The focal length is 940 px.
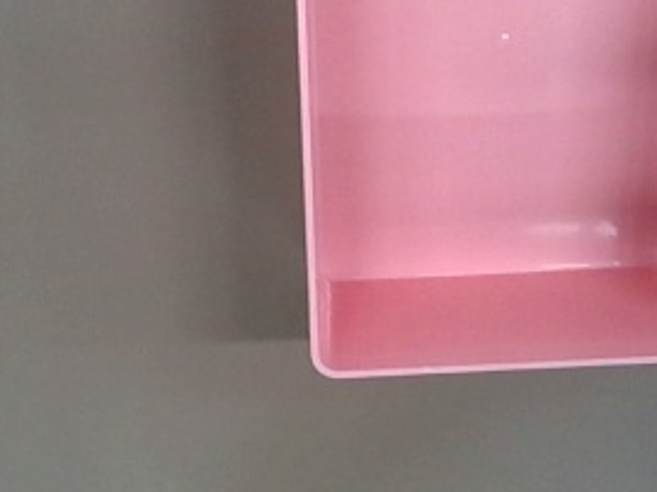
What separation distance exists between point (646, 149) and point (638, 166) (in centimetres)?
1.1

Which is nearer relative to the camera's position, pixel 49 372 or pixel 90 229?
pixel 90 229

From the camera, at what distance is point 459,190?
1.920 ft

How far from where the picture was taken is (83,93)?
0.546 metres

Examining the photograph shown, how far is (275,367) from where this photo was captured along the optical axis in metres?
0.628

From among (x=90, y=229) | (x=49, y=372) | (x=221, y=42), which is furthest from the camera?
(x=49, y=372)

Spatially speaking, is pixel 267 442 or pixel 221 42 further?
pixel 267 442

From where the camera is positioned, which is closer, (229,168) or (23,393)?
(229,168)

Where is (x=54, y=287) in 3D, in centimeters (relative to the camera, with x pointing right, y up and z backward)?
(-17.6, -2.6, -59.4)

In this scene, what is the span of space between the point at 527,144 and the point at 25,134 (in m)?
0.304

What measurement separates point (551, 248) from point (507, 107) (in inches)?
3.85

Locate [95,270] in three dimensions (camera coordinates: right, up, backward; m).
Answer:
(-0.149, -0.015, -0.591)

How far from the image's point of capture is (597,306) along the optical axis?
1.870 ft

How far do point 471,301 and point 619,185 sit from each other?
4.65 inches

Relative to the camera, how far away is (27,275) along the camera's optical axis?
0.589m

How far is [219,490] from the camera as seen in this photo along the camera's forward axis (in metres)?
0.664

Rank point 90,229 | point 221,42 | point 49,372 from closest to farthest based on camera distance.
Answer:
point 221,42
point 90,229
point 49,372

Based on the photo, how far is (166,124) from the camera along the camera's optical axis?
557mm

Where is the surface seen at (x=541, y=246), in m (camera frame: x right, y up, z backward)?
(0.133, 0.001, -0.603)

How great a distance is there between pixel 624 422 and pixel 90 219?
0.383m

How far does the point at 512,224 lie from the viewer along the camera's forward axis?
23.47 inches

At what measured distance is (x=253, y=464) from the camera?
65.7 cm
